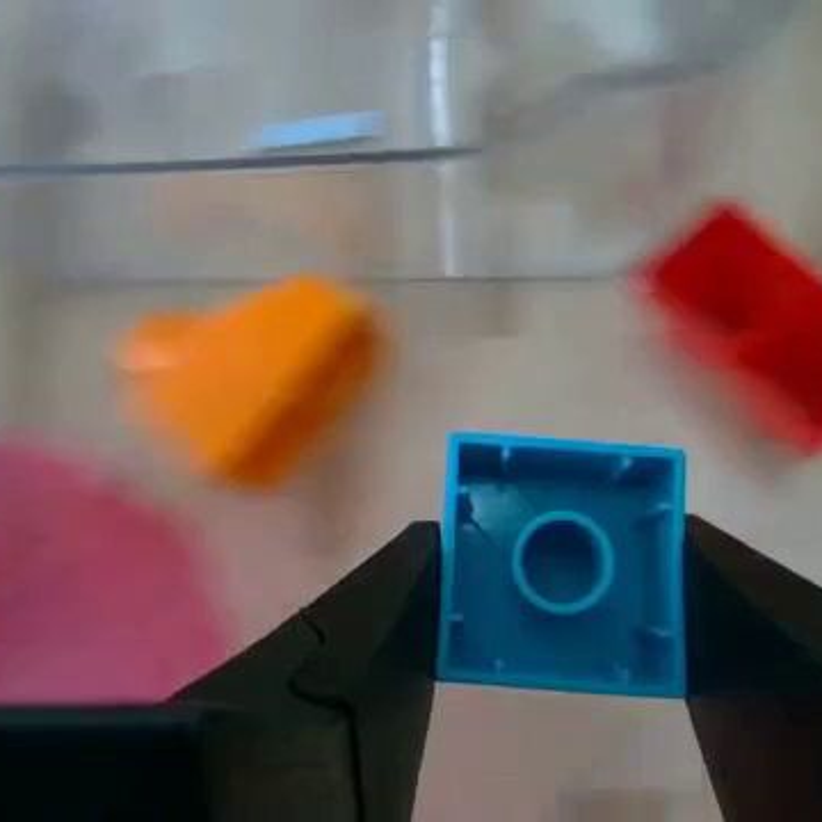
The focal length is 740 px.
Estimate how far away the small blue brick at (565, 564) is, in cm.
9.2
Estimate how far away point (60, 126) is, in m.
0.268
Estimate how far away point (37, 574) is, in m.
0.228
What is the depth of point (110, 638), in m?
0.220
